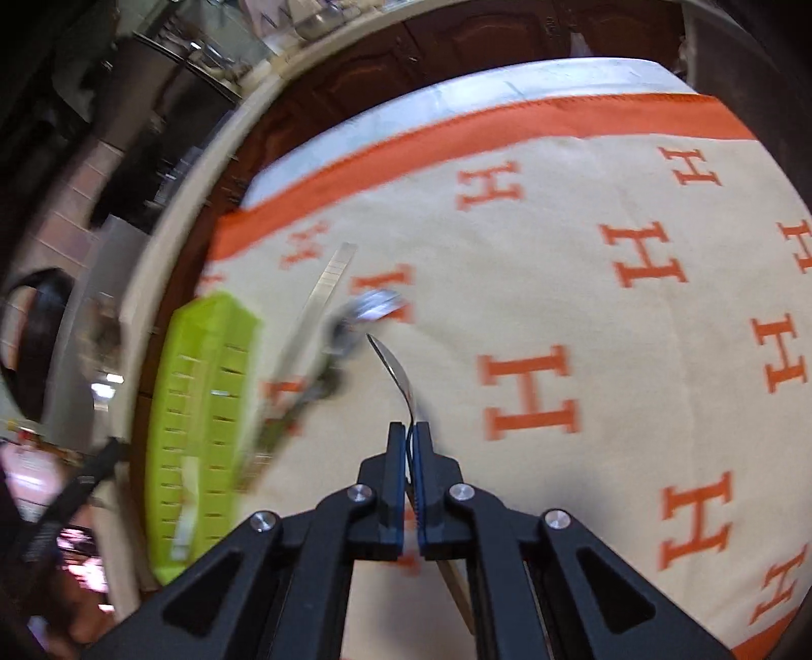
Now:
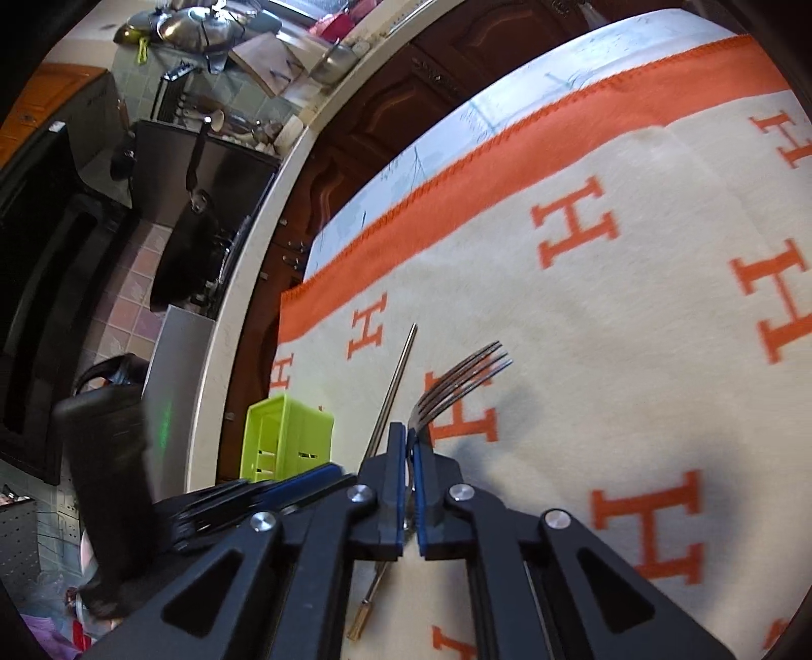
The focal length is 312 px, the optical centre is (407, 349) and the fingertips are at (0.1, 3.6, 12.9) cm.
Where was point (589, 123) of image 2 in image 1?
[525, 125]
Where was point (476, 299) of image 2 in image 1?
[402, 227]
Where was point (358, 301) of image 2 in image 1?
[297, 225]
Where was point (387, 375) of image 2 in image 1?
[318, 279]
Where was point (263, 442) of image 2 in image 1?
[183, 346]
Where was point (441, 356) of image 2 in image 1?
[367, 265]
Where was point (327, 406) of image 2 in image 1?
[255, 311]
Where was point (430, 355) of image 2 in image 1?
[358, 264]
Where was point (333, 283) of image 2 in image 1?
[275, 211]
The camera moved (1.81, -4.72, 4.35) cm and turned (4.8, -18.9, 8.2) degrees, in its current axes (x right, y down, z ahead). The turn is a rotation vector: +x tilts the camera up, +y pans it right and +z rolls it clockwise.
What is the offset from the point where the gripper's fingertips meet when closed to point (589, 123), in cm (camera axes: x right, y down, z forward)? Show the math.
Same point in image 1: (525, 125)
Lens distortion: too large to triangulate
Depth ~ 13.5 cm
Right of the camera ~ 11.8 cm
Down from the camera ~ -14.7 cm
From the fingertips = (right, down, depth) - fingertips = (11.8, -14.7, 13.5) - (0.1, 3.6, 12.9) = (11.7, -18.3, 0.6) cm
Between the fingers? no
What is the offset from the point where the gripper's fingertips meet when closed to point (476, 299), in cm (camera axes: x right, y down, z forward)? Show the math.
Same point in image 1: (402, 227)
Lens distortion: too large to triangulate
Depth ~ 17.1 cm
Right of the camera = (x - centre x) * depth / focal length = (476 - 407) * 17.1 / 312 = 3.8 cm
Down from the camera = (y - centre y) * depth / focal length = (299 - 349) * 17.1 / 312 = -2.7 cm
From the fingertips = (right, down, depth) - fingertips = (3.8, -2.7, 17.1) - (0.1, 3.6, 12.9) = (3.7, -6.3, 4.2) cm
Between the fingers? no
